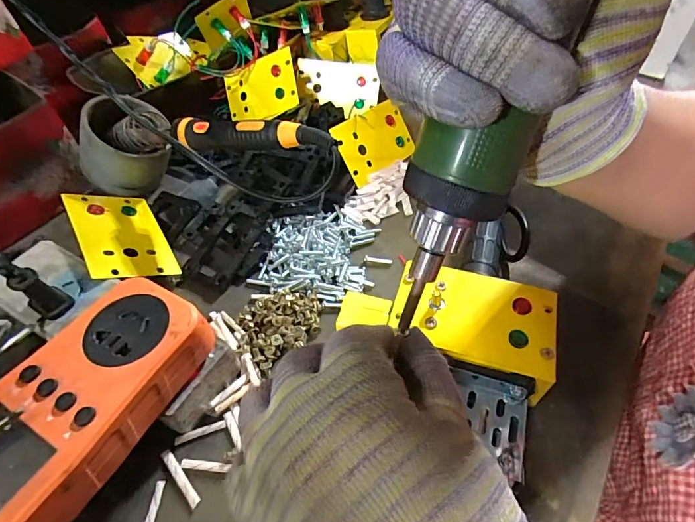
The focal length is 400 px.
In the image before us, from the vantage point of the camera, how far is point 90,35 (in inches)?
17.54

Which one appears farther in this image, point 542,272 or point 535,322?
point 542,272

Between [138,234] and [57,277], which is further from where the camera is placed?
[138,234]

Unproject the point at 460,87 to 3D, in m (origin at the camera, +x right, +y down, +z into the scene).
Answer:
(0.034, -0.052, 0.117)

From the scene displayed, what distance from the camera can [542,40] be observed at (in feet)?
0.353

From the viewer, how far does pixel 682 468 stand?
0.162 metres

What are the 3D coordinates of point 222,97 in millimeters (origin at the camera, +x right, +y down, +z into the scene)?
(-139, -183, 460)

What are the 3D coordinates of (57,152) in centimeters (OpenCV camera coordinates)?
(-24.5, -9.2, 35.8)

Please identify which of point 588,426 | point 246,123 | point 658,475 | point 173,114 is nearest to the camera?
point 658,475

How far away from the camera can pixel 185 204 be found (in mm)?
356

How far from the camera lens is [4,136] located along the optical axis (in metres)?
0.322

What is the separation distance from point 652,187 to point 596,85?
0.118m

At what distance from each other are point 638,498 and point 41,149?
477 millimetres

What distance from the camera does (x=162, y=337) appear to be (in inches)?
8.36

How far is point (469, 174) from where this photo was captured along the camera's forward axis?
0.141m

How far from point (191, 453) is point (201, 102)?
363mm

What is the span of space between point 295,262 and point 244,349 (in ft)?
0.251

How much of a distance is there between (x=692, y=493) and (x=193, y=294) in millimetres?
313

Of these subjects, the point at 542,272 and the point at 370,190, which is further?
the point at 370,190

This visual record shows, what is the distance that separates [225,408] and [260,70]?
34.0 centimetres

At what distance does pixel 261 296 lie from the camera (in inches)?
12.01

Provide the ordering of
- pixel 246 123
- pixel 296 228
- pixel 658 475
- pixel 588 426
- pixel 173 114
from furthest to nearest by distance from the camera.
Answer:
1. pixel 173 114
2. pixel 296 228
3. pixel 246 123
4. pixel 588 426
5. pixel 658 475

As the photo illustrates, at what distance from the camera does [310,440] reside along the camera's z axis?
126mm
